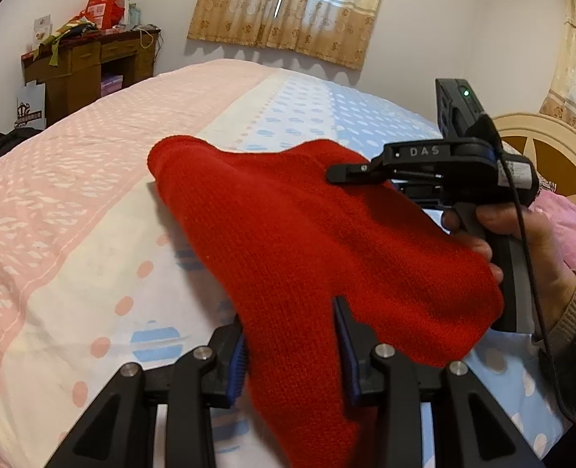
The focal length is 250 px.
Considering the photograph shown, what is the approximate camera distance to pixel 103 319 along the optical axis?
0.109 m

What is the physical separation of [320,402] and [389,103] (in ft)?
4.750

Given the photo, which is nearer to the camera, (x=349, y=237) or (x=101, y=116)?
(x=349, y=237)

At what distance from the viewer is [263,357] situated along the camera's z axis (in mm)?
86

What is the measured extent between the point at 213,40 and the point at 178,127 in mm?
1991

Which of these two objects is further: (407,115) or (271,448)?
(407,115)

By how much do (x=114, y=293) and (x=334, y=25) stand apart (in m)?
2.246

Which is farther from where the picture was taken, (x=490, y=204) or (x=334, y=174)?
(x=334, y=174)

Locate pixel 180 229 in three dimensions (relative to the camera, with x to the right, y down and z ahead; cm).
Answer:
(-8.2, -0.3, 17.8)

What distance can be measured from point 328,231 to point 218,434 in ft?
0.409

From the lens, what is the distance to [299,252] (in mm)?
109

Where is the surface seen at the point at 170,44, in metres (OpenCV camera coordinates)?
(-1.071, -1.729, 1.620)

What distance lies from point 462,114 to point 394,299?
151mm

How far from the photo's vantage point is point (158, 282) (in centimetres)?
13.9

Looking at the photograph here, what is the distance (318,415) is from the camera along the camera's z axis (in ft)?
0.235

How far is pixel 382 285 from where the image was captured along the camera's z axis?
131mm

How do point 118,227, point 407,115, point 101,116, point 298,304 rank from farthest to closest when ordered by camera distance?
point 407,115
point 101,116
point 118,227
point 298,304

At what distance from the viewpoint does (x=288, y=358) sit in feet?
0.276

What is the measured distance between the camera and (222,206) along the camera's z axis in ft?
0.394

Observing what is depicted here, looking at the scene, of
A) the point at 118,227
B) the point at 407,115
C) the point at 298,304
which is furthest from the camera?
the point at 407,115

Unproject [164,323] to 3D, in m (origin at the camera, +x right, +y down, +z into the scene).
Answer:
(-0.069, 0.049, 0.121)

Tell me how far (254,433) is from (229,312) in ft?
0.234

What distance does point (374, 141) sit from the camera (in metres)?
0.501
